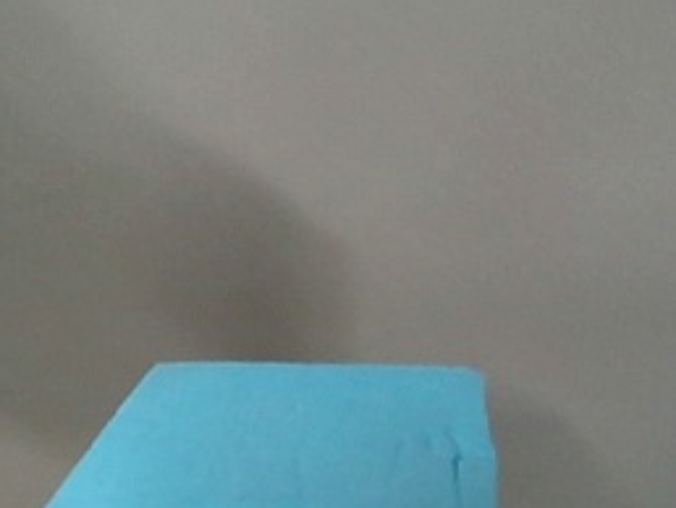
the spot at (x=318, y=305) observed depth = 232 mm
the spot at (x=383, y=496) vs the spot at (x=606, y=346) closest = the spot at (x=383, y=496)
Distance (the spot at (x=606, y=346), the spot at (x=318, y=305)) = 66 mm
